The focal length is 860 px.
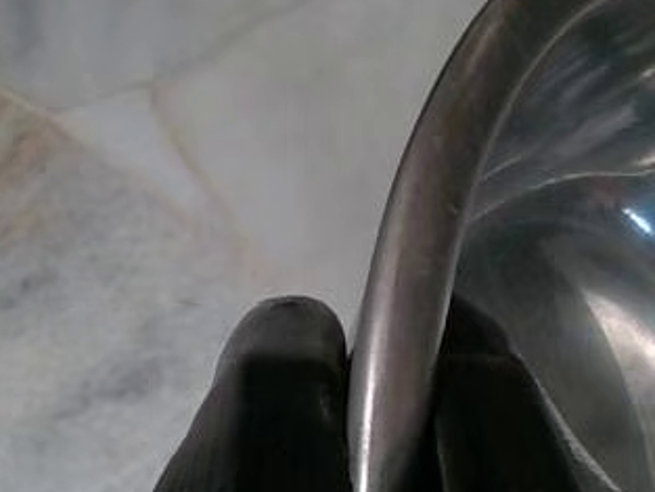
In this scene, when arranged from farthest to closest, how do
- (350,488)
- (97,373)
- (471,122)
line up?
(97,373) > (471,122) > (350,488)

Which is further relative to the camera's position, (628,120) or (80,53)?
(80,53)

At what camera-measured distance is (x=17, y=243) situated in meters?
0.72

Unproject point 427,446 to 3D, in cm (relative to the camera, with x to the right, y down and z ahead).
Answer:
(0.8, 1.6, 6.9)

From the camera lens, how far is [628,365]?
0.17 meters

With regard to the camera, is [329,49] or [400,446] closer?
[400,446]

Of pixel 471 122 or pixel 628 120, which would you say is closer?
pixel 471 122

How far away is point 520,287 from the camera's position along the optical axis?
14.9cm

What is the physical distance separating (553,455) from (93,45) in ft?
2.43

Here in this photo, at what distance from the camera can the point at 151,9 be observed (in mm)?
749

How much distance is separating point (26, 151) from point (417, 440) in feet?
2.36

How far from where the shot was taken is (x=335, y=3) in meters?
0.74

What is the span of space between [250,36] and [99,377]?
318mm

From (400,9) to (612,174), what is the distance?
0.61 meters

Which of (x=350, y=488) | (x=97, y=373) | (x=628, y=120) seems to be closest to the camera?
(x=350, y=488)

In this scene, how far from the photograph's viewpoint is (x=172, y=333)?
0.70 m

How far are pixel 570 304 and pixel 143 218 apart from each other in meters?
0.59

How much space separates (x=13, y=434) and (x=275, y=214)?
0.28m

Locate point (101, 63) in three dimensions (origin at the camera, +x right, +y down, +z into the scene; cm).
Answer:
(-19.7, -15.8, 73.9)

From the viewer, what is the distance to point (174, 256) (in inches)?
27.91

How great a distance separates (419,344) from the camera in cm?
7.1

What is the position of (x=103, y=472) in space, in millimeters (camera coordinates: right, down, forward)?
(-184, 187, 687)

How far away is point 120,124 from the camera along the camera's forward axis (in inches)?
28.67
